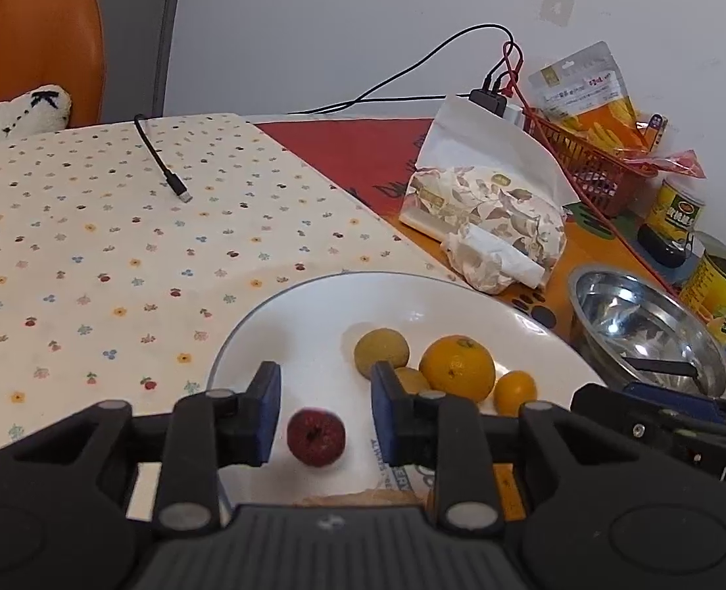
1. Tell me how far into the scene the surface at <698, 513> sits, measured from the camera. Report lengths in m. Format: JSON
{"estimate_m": 0.055}
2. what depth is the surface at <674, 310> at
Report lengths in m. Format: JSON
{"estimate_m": 0.331}
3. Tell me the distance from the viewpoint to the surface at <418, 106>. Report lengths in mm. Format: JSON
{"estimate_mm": 905}
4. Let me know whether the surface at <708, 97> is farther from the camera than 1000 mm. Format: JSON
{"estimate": false}
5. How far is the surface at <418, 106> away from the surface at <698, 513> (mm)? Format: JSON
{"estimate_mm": 941}
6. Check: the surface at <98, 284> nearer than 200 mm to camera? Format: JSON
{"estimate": false}
